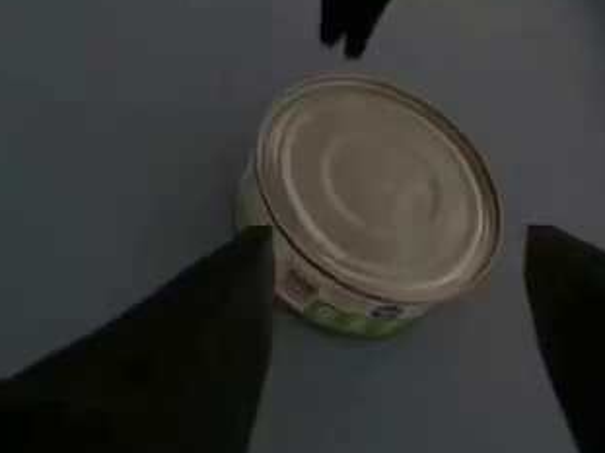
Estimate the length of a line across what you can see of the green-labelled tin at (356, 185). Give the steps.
Actual size ≈ 7.5 cm
Edge pixels: (302, 82), (424, 312)
Apparent size = √((424 - 302)² + (312 - 82)²) = 260 px
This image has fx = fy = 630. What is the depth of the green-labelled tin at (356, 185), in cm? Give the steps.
Depth = focal length · actual size / apparent size = 630 · 7.5 / 260 = 18.2 cm
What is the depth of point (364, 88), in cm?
20.0
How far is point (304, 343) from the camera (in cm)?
19.5
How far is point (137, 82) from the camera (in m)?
0.230
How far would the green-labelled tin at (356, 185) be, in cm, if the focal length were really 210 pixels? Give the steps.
Depth = focal length · actual size / apparent size = 210 · 7.5 / 260 = 6.1 cm
